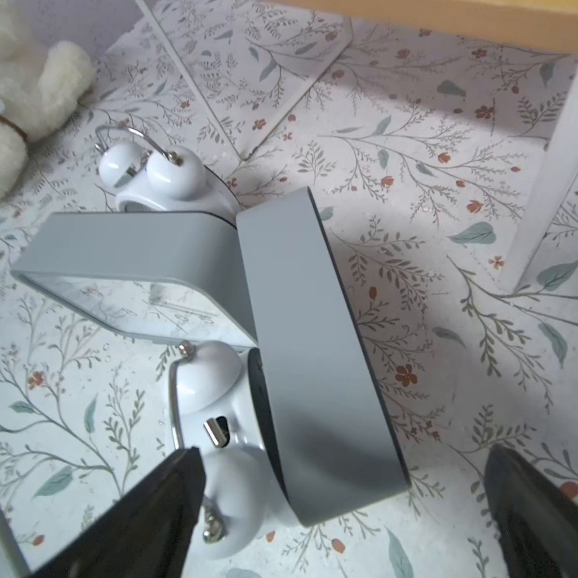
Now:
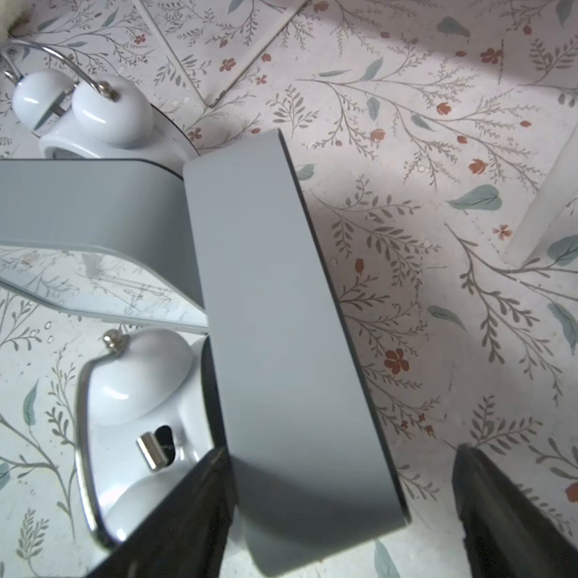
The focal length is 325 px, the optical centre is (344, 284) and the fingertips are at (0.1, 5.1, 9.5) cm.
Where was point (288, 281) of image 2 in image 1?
[317, 304]
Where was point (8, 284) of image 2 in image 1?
[84, 311]
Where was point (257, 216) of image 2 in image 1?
[292, 254]
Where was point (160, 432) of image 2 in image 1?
[219, 420]
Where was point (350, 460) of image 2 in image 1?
[366, 442]
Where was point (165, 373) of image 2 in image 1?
[222, 376]
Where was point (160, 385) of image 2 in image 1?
[219, 384]
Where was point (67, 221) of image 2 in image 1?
[147, 260]
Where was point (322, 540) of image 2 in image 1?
[343, 495]
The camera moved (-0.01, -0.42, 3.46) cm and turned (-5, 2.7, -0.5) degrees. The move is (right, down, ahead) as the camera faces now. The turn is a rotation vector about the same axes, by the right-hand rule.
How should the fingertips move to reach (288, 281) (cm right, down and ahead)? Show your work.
In image 1: (317, 304)
Lens distortion: small
With the camera's turn undone = (317, 304) rotated by (5, -2.7, 0.5) degrees = (302, 275)
Disparity in x = 302 - 288 = 14 px
Pixels from centre = 302 - 344 = -42 px
Depth = (focal length · move right - pixels from centre · move ahead) / disparity = (325 · (-0.01) - (-42) · 3.46) / 14 = (-3.25 - (-145.32)) / 14 = 142.07 / 14 = 10.1 cm
Right of the camera = (x - centre x) · depth / focal length = (288 - 344) · 10.1 / 325 = -1.7 cm
Down from the camera = (y - centre y) · depth / focal length = (281 - 284) · 10.1 / 325 = -0.1 cm
From the fingertips = (right, down, depth) - fingertips = (-1.7, -0.1, 10.1) - (0.1, 5.1, 9.5) = (-1.8, -5.2, 0.6) cm
Between the fingers? no
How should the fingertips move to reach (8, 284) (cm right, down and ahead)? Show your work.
In image 1: (84, 311)
Lens distortion: small
With the camera's turn undone = (84, 311) rotated by (5, -2.7, 0.5) degrees = (59, 281)
Disparity in x = 59 - 8 = 51 px
Pixels from centre = 59 - 344 = -285 px
Depth = (focal length · move right - pixels from centre · move ahead) / disparity = (325 · (-0.01) - (-285) · 3.46) / 51 = (-3.25 - (-986.1)) / 51 = 982.85 / 51 = 19.3 cm
Right of the camera = (x - centre x) · depth / focal length = (8 - 344) · 19.3 / 325 = -20.0 cm
Down from the camera = (y - centre y) · depth / focal length = (284 - 284) · 19.3 / 325 = 0.0 cm
From the fingertips = (right, down, depth) - fingertips = (-20.0, 0.0, 19.3) - (0.1, 5.1, 9.5) = (-20.1, -5.1, 9.8) cm
Between the fingers? no
